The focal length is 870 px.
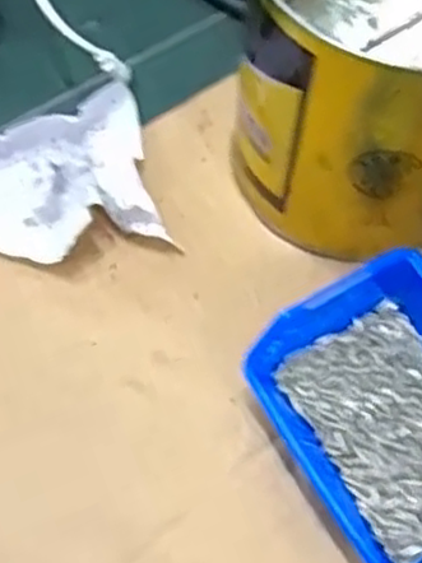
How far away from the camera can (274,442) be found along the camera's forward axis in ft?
1.175

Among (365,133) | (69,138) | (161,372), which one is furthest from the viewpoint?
(69,138)

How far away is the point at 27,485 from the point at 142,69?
8.63 inches

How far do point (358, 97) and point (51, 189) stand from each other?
0.528 feet

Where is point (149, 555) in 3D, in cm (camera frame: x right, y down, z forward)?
(-2.3, 10.4, 33.5)

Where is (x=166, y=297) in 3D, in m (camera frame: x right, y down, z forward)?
(-0.020, 0.007, 0.387)

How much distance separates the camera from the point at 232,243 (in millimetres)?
400

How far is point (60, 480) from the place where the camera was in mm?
348

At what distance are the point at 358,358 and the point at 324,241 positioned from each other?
0.186 ft

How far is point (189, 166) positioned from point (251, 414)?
5.06 inches

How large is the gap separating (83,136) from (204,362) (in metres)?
0.130

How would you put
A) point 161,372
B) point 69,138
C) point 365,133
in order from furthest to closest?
point 69,138, point 161,372, point 365,133

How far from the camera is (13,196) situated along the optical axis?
405 mm

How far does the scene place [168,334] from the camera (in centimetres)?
37.9

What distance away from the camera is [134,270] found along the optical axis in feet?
1.294

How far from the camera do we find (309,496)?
35.0cm

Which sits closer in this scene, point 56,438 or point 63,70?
point 56,438

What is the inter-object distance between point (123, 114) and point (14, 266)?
0.091 metres

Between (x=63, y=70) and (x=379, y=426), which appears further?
(x=63, y=70)

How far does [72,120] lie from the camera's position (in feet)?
1.360

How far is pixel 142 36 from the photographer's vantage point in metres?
0.468

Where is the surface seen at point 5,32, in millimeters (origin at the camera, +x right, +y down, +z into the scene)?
(-110, -134, 471)
